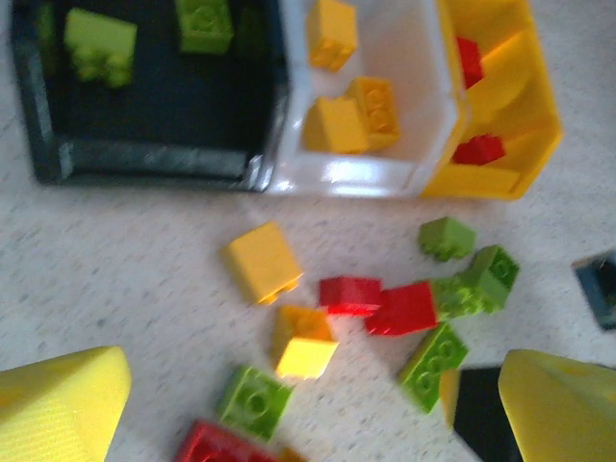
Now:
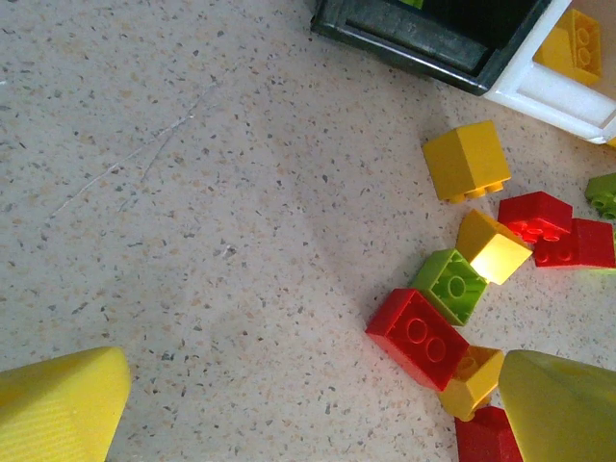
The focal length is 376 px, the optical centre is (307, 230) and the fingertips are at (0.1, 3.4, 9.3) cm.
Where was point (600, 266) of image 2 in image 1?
[422, 328]
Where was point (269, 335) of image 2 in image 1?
out of view
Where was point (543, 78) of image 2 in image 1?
[318, 163]
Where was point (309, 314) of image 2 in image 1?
out of view
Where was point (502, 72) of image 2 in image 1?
[273, 170]
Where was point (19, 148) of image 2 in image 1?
out of view
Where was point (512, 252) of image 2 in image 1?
[317, 349]
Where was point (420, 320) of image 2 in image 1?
[214, 455]
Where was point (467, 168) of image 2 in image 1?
[249, 280]
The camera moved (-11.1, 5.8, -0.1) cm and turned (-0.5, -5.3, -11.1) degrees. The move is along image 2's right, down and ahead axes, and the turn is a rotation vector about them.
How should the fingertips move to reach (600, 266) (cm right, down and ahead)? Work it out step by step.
Match in image 1: (422, 328)
Lens distortion: small
Without the rotation = (422, 328) rotated by (0.5, 5.3, 11.1) degrees = (439, 352)
Shift in x = 439 - 600 = -161 px
Pixels from centre = 439 - 307 = 132 px
Depth = (focal length · move right - pixels from centre · move ahead) / shift = (376 · (-11.1) - 132 · (-0.1)) / (-161) = (-4173.6 - (-13.2)) / (-161) = -4160.4 / (-161) = 25.8 cm
Right of the camera ≈ 20.3 cm
Down from the camera ≈ 2.5 cm
From the fingertips = (right, down, depth) - fingertips = (20.3, 2.5, 25.8) - (0.1, 3.4, 9.3) = (20.2, -0.9, 16.5) cm
Between the fingers? no
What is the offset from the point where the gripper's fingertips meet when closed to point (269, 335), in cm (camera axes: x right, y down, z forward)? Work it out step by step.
Match in image 1: out of view, so can't triangulate
Depth ≈ 18.9 cm
Right of the camera = (x - centre x) · depth / focal length = (269 - 307) · 18.9 / 376 = -1.9 cm
Down from the camera = (y - centre y) · depth / focal length = (335 - 230) · 18.9 / 376 = 5.3 cm
From the fingertips = (right, down, depth) - fingertips = (-1.9, 5.3, 18.9) - (0.1, 3.4, 9.3) = (-2.0, 1.9, 9.6) cm
Between the fingers? no
